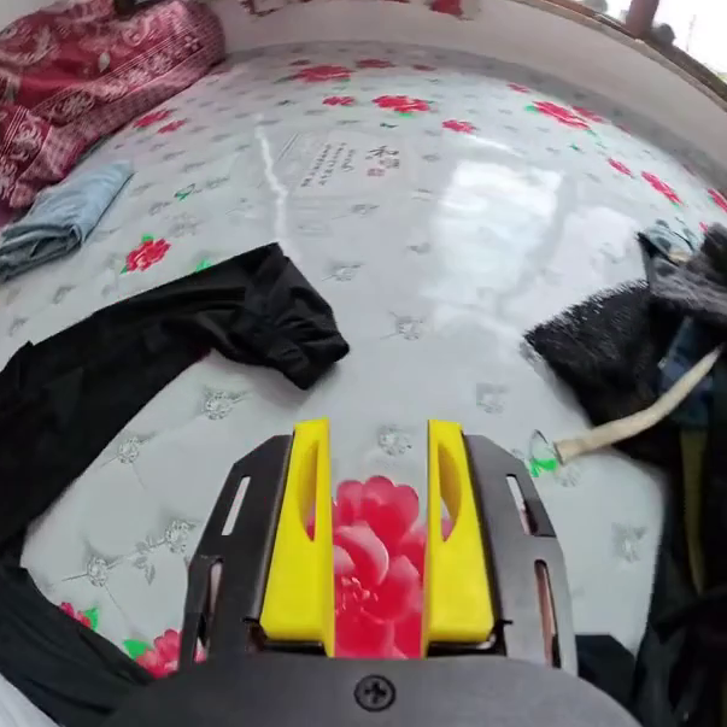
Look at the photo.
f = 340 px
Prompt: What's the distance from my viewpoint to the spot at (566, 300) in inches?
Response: 16.9

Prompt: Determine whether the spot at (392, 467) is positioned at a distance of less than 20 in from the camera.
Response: yes

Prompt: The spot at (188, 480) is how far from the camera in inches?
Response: 12.0

